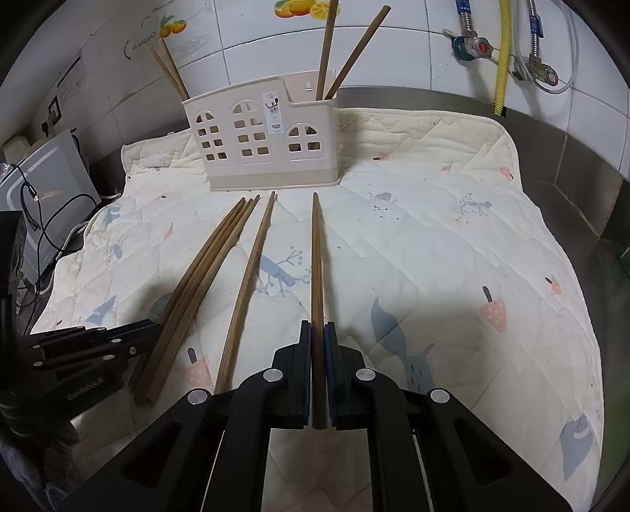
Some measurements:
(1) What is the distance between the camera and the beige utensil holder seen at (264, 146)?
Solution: around 0.258m
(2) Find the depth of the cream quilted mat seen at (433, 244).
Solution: around 0.196m
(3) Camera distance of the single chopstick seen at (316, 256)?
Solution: around 0.185m
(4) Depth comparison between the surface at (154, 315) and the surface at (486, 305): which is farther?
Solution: the surface at (154, 315)
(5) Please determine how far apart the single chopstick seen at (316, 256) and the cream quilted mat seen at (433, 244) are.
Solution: around 0.105m
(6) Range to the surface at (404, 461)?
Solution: around 0.042m
